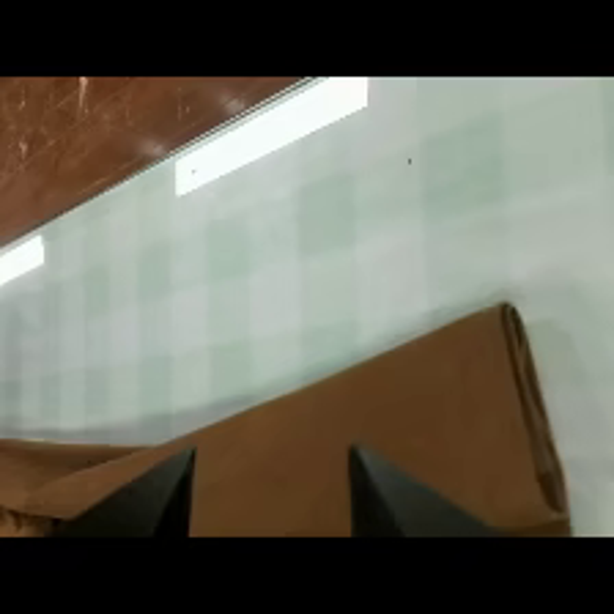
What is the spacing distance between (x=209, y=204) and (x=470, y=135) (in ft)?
0.577

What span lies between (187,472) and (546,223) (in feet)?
0.569

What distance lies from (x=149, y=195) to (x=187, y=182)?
0.143ft

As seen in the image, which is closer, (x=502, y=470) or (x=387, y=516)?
(x=387, y=516)

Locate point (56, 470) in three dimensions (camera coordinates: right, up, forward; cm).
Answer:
(-16.2, -9.9, 48.3)

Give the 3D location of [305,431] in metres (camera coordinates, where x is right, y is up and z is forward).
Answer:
(0.020, -0.046, 0.317)

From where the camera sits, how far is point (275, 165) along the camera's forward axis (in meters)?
0.359

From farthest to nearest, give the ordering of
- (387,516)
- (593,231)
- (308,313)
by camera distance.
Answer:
1. (308,313)
2. (593,231)
3. (387,516)

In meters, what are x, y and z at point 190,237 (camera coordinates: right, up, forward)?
(-0.050, 0.068, 0.410)

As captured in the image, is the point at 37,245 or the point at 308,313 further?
the point at 37,245

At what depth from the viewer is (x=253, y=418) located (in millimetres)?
342

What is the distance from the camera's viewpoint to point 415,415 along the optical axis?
27.6 centimetres

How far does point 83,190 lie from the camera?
0.520m

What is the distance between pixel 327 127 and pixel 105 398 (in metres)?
0.260

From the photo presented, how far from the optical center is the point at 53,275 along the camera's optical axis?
1.799 ft

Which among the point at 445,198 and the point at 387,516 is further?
the point at 445,198

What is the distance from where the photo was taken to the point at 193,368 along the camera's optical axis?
400 millimetres

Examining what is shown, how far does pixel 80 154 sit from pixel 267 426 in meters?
0.316

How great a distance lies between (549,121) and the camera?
9.92 inches

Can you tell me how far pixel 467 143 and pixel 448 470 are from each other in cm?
14.2

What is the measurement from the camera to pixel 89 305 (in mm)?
500

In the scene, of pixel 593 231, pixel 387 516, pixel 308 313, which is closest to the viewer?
pixel 387 516

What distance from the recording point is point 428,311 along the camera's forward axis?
0.284 metres
